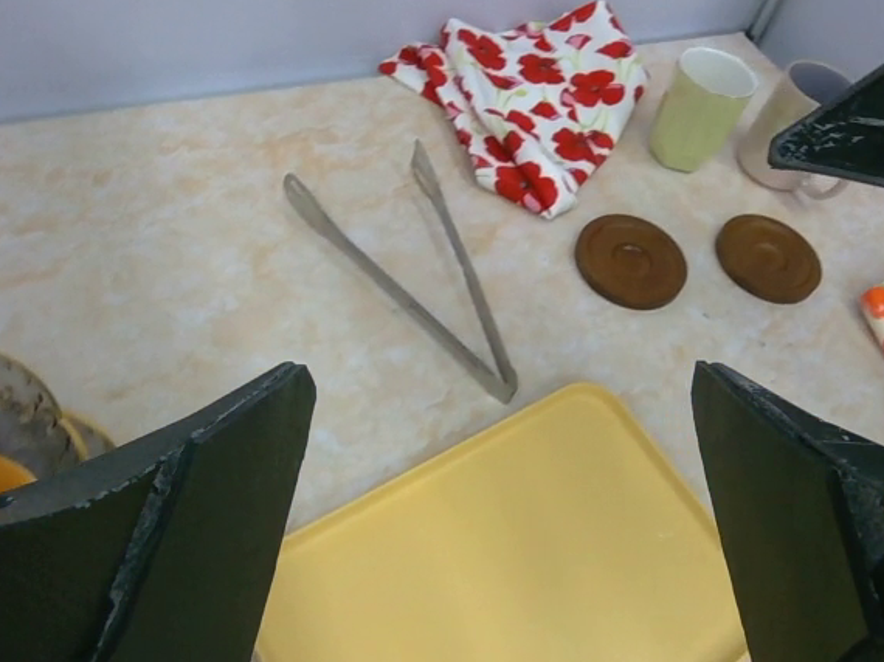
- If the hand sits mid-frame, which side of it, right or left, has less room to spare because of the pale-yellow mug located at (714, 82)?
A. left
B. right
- B
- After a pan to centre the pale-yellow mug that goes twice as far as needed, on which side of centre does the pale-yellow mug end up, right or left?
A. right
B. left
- B
